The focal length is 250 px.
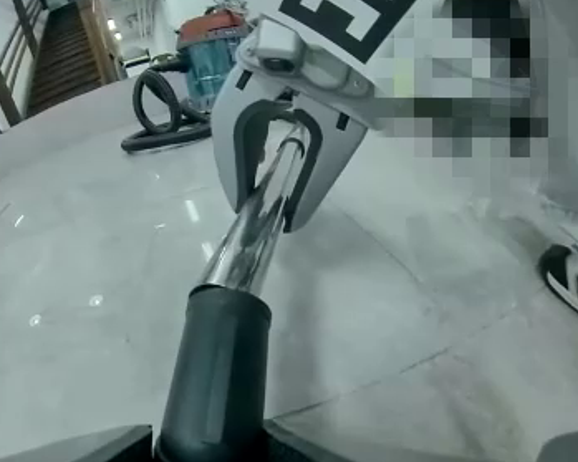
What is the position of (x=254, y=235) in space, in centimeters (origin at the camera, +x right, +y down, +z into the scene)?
(-2.2, 0.3, 16.3)

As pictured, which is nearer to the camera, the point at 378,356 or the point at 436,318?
the point at 378,356

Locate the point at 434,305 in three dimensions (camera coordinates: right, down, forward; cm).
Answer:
(15.1, 6.6, 24.7)

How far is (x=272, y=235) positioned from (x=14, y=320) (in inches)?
13.42

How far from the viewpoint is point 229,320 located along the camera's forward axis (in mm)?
105

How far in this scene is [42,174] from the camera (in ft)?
2.534

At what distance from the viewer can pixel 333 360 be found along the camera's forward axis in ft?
0.620

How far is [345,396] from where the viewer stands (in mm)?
164

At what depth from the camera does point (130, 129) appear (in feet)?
4.005

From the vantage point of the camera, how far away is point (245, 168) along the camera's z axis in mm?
208

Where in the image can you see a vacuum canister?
(204,47)

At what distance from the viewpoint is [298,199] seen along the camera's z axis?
21.0cm

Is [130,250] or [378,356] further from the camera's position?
[130,250]

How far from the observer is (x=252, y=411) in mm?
86

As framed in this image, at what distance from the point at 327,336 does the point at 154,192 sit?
418 mm

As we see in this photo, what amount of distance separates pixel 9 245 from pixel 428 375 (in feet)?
2.361

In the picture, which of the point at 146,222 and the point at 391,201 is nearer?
the point at 146,222

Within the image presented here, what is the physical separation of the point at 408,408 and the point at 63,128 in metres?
2.083
